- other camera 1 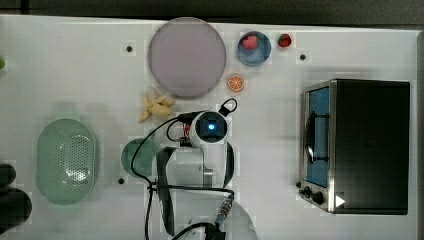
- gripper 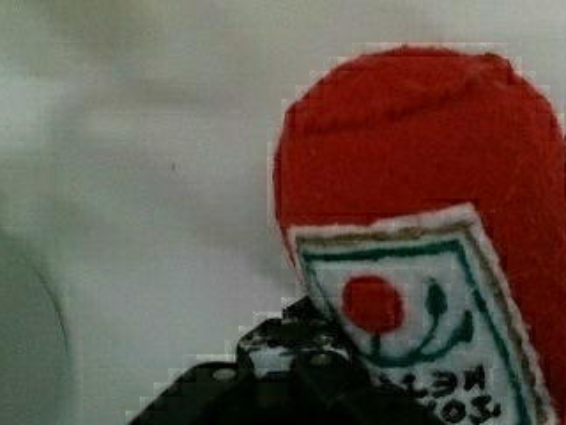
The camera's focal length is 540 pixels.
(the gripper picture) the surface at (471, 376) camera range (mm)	113
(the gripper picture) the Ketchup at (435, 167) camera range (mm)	104
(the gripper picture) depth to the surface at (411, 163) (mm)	106
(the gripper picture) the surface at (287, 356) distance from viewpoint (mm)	111
